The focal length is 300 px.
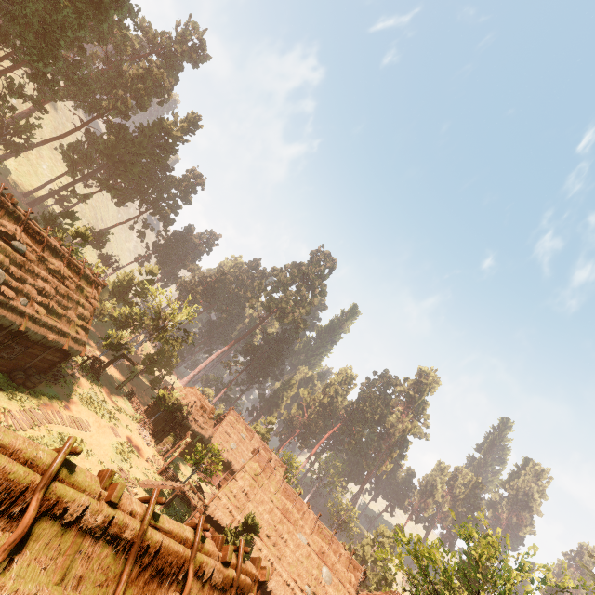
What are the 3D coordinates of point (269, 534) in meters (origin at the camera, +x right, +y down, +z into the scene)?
(-2.09, 17.43, 21.92)

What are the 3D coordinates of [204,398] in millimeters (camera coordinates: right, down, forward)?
(-12298, 13276, 39156)

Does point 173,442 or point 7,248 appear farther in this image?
point 173,442

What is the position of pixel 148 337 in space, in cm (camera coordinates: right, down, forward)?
(-2238, 593, 4462)

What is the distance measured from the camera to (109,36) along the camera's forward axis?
41.5 m

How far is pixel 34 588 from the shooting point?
14.5 feet

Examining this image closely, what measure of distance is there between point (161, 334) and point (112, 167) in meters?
35.7

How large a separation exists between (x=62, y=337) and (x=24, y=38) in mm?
29036

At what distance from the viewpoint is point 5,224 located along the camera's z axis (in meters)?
16.7

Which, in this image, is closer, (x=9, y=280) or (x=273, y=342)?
(x=9, y=280)

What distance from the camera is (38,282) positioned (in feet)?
62.4

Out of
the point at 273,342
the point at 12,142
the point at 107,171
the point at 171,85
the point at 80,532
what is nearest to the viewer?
the point at 80,532

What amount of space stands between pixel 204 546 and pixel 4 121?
5879 cm

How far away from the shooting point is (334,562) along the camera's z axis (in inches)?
899

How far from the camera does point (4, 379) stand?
1911cm

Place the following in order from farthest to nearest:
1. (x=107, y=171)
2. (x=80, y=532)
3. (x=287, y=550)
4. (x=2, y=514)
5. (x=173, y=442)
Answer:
(x=107, y=171), (x=173, y=442), (x=287, y=550), (x=80, y=532), (x=2, y=514)

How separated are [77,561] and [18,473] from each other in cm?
196

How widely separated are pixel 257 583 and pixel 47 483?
7.31 metres

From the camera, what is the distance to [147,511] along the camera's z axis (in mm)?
6184

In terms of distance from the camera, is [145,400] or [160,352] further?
[160,352]

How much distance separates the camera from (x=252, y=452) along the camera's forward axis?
87.6ft

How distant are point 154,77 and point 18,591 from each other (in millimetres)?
62760

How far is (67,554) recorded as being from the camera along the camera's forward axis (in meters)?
4.95
